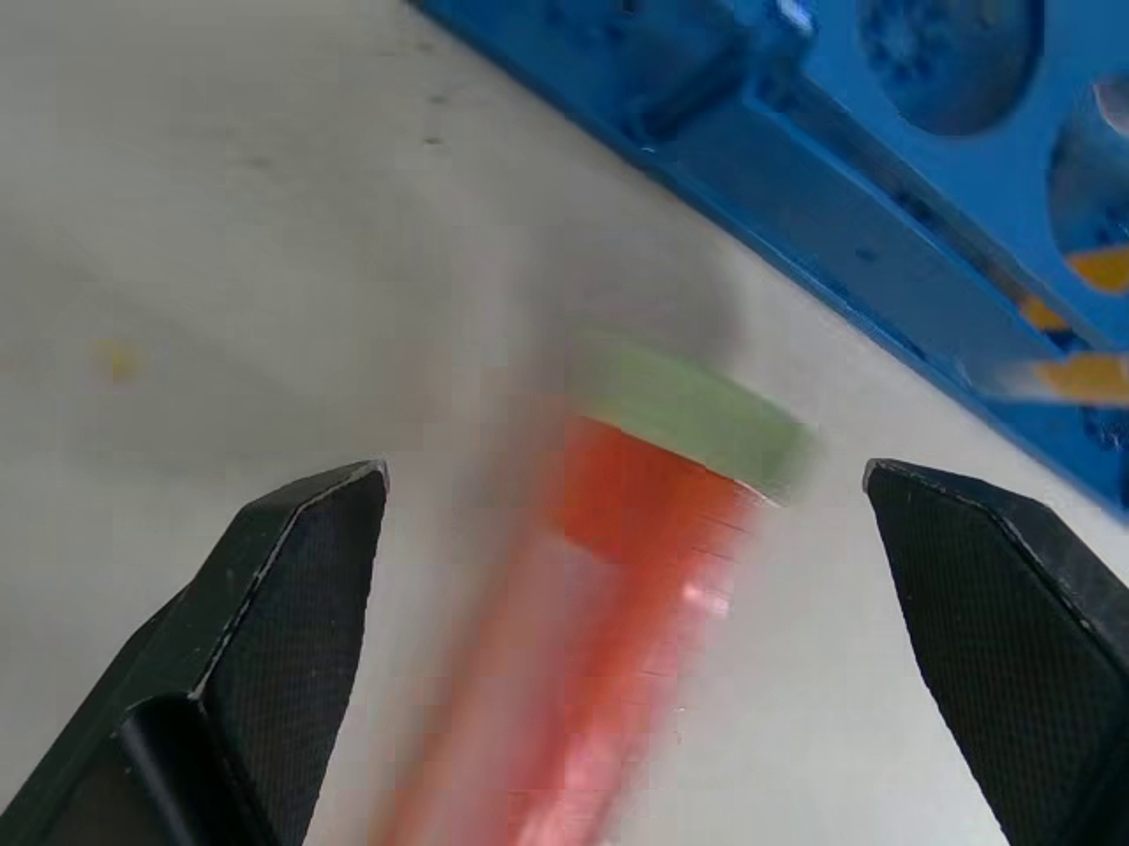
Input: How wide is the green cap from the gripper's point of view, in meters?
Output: about 0.016 m
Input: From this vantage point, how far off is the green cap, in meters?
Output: about 0.125 m
